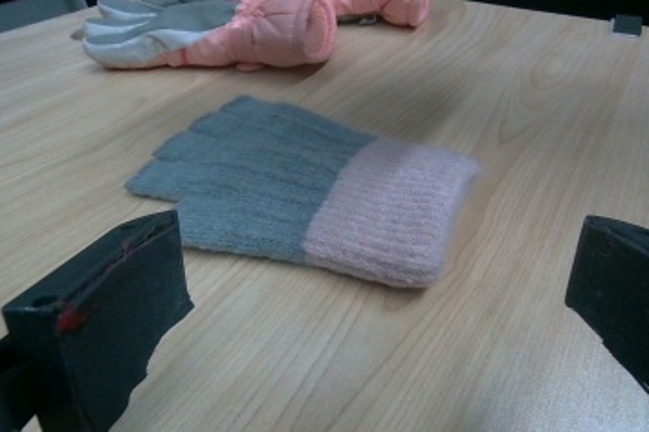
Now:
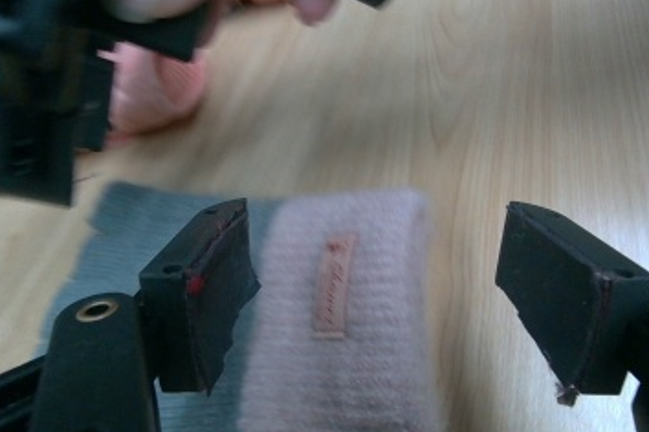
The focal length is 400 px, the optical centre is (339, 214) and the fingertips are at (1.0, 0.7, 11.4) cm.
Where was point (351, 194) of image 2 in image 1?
[423, 146]
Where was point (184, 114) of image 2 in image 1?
[312, 63]
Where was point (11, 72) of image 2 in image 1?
out of view
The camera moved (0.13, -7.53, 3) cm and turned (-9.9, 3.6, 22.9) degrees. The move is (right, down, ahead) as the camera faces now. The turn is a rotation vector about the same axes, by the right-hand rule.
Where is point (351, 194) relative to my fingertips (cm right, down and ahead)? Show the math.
Match in image 1: (423, 146)
Lens distortion: small
Without the rotation = (423, 146) rotated by (9.9, -3.6, -22.9) degrees = (353, 51)
Shift in y = 51 - 194 = -143 px
Pixels from centre = 51 - 214 = -163 px
Depth = (focal length · move down - pixels from centre · move ahead) / shift = (400 · (-7.53) - (-163) · 3) / (-143) = (-3012 - (-489)) / (-143) = -2523 / (-143) = 17.6 cm
Right of the camera = (x - centre x) · depth / focal length = (351 - 339) · 17.6 / 400 = 0.5 cm
Down from the camera = (y - centre y) · depth / focal length = (194 - 214) · 17.6 / 400 = -0.9 cm
From the fingertips = (right, down, depth) - fingertips = (0.5, -0.9, 17.6) - (1.0, 0.7, 11.4) = (-0.5, -1.6, 6.2) cm
Would closing now pinch that exact spot? no
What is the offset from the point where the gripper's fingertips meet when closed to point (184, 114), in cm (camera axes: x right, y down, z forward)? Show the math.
Match in image 1: (312, 63)
Lens distortion: small
Without the rotation = (312, 63) rotated by (9.9, -3.6, -22.9) degrees = (207, 8)
Shift in y = 8 - 114 = -106 px
Pixels from centre = 8 - 214 = -206 px
Depth = (focal length · move down - pixels from centre · move ahead) / shift = (400 · (-7.53) - (-206) · 3) / (-106) = (-3012 - (-618)) / (-106) = -2394 / (-106) = 22.6 cm
Right of the camera = (x - centre x) · depth / focal length = (184 - 339) · 22.6 / 400 = -8.8 cm
Down from the camera = (y - centre y) · depth / focal length = (114 - 214) · 22.6 / 400 = -5.7 cm
From the fingertips = (right, down, depth) - fingertips = (-8.8, -5.7, 22.6) - (1.0, 0.7, 11.4) = (-9.8, -6.4, 11.2) cm
Would closing now pinch that exact spot? no
